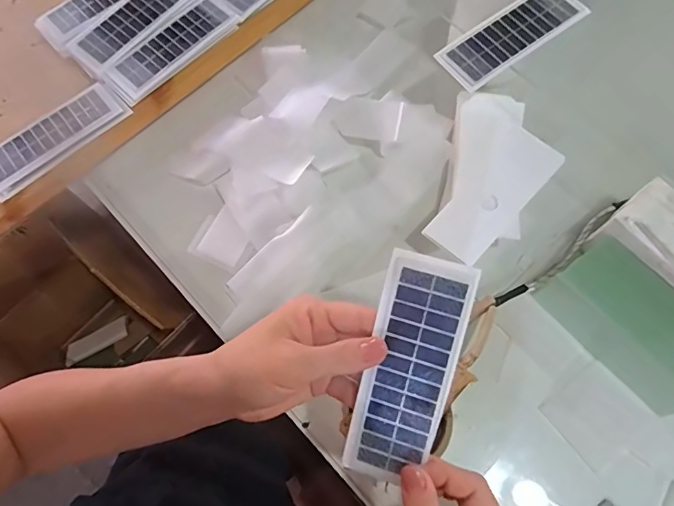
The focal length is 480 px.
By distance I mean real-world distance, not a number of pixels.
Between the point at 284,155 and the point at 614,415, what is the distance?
37.3 centimetres

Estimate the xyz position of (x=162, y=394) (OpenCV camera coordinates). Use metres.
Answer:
(-0.110, 0.089, 0.308)

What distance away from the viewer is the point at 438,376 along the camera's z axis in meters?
0.28

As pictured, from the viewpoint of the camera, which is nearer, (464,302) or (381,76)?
(464,302)

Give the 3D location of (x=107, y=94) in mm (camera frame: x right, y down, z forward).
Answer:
(-241, -166, 516)

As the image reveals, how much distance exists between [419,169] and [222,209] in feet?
0.65

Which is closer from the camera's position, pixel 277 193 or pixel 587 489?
pixel 587 489

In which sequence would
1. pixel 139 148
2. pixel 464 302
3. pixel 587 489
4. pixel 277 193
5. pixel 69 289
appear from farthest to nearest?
pixel 69 289 → pixel 139 148 → pixel 277 193 → pixel 587 489 → pixel 464 302

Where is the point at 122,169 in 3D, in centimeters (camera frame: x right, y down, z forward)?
(-22.1, -8.6, 50.6)

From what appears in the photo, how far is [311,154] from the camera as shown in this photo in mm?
472

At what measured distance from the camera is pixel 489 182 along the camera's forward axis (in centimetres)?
43.9

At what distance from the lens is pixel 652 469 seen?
14.95 inches

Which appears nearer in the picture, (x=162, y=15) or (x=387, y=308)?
(x=387, y=308)

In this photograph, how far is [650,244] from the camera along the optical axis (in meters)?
0.38

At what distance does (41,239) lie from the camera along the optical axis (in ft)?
2.49

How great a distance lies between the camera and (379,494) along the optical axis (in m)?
0.39

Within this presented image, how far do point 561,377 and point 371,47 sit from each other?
394 mm

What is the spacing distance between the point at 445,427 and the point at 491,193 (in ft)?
0.68

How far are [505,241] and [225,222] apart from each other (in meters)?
0.27

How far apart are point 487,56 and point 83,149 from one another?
399mm

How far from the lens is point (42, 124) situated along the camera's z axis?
502 millimetres

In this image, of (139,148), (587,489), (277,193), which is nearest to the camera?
(587,489)

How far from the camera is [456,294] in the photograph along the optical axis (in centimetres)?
27.3
